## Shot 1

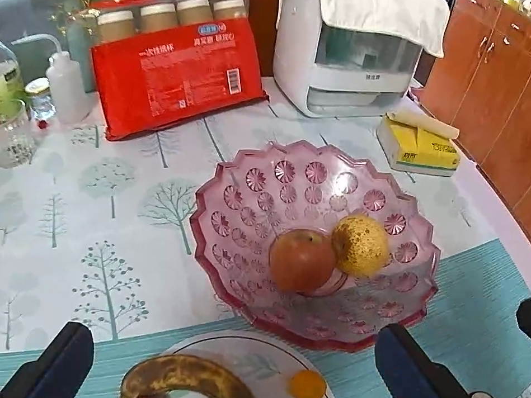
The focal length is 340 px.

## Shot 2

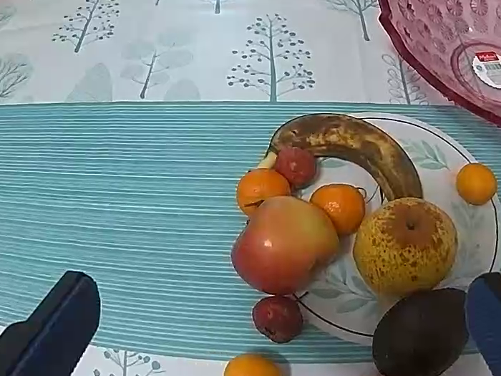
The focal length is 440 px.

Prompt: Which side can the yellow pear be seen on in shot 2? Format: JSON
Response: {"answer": "right"}

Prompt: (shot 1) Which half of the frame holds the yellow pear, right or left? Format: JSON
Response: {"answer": "right"}

